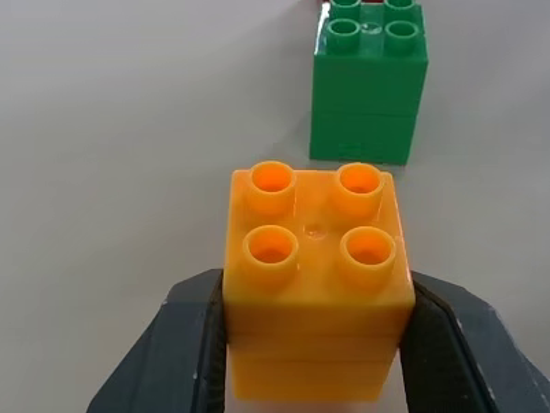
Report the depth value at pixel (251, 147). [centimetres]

18.2cm.

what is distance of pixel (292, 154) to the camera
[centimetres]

17.9cm.

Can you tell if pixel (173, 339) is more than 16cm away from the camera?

Nope.

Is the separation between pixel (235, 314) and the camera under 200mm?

Yep.

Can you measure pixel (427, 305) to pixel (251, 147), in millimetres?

109mm.

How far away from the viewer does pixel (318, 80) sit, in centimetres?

16.1cm.

